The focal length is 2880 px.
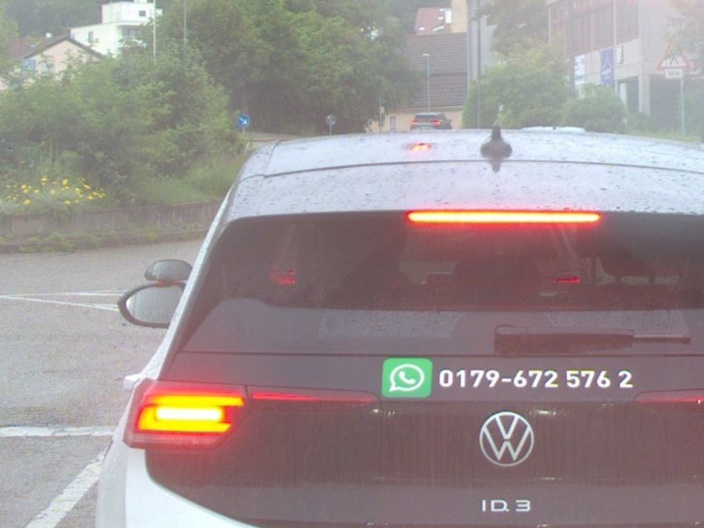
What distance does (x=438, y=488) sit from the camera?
19.0ft

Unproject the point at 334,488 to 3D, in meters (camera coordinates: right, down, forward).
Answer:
(-0.03, 0.45, 5.81)

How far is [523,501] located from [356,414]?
1.23ft

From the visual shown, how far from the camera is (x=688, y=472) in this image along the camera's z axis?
227 inches

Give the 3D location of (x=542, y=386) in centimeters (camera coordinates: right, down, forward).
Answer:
(38, 24, 579)

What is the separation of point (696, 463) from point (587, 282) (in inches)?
16.8

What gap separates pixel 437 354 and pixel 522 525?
379 mm

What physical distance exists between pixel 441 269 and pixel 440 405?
10.8 inches

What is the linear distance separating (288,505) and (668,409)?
0.83m

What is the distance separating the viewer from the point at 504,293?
5797mm

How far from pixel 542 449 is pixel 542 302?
292mm

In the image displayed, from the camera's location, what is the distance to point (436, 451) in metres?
5.79

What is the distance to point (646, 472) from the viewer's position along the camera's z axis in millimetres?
5750

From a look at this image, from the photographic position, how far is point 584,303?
5.75 m

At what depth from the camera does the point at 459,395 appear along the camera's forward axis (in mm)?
5799

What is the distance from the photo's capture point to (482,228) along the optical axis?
5797 millimetres

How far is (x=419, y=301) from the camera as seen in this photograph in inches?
230

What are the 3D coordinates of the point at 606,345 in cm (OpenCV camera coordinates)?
(52, 16, 582)
